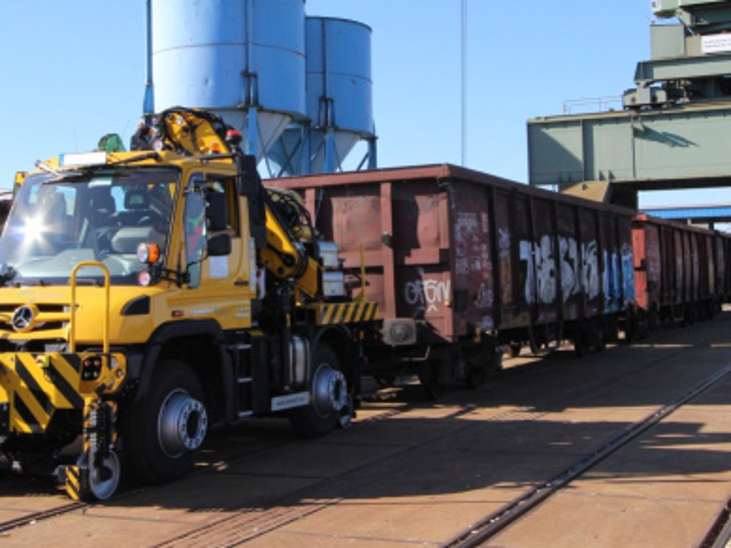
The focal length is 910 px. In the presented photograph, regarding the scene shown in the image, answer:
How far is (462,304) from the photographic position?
1254 cm

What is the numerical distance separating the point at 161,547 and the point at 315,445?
3853mm

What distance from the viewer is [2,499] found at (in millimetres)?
6931

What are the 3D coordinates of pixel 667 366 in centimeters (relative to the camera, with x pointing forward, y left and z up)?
(1705, -557, -170)

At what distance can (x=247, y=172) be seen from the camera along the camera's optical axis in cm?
815

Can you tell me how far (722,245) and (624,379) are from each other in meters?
22.1

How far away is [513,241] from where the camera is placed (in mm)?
14664

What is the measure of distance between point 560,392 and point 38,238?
8.37 metres

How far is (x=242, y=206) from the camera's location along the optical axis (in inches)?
334

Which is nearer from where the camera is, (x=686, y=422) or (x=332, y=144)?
(x=686, y=422)

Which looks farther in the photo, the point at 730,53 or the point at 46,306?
the point at 730,53

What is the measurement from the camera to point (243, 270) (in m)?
8.37

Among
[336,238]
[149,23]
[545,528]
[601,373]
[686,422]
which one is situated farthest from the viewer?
[149,23]

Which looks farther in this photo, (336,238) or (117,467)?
(336,238)

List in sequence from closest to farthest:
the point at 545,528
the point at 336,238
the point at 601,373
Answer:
the point at 545,528 < the point at 336,238 < the point at 601,373

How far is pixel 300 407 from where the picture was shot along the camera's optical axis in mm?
9319

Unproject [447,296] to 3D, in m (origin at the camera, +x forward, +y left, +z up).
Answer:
(12.34, -1.10, -0.30)

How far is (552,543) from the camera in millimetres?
5591

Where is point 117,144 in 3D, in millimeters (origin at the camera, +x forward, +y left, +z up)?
(8607, 2353, 1235)

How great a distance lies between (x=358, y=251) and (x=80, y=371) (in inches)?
269

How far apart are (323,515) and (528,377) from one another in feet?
32.7

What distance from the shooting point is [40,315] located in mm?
6809

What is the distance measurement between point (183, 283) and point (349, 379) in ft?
11.1
